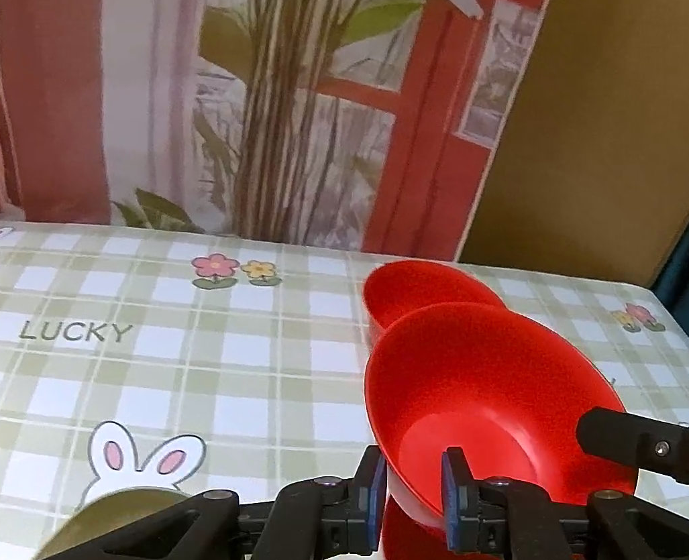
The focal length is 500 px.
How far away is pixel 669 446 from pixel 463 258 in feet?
1.481

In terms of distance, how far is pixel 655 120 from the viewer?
1.586 ft

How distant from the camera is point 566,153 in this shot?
51.7 centimetres

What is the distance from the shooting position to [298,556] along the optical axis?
70mm

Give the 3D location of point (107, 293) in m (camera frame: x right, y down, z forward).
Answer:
(-0.198, 0.006, 0.386)

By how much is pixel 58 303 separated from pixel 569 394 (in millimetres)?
375

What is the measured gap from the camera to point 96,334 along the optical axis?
1.141ft

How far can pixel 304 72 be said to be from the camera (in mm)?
431

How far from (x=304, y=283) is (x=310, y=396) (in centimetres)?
13.1

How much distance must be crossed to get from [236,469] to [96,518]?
102 mm

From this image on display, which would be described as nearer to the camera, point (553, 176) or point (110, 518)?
point (110, 518)

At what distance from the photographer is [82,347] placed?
1.098ft

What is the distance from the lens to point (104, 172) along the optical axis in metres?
0.477

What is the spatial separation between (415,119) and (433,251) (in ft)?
0.514

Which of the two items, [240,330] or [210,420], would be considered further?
[240,330]

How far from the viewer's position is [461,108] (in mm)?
461

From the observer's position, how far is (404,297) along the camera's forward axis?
41.0cm

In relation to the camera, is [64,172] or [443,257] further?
[443,257]

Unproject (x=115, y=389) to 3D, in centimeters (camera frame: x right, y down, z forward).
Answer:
(-15.7, 7.0, 31.1)

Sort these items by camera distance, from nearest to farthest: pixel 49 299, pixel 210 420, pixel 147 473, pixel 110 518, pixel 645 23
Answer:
pixel 110 518 → pixel 147 473 → pixel 210 420 → pixel 49 299 → pixel 645 23

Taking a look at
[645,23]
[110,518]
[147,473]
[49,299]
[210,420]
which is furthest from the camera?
[645,23]

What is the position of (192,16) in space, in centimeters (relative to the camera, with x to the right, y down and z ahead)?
(-13.8, -23.2, 38.4)

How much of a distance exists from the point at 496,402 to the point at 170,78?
395 millimetres
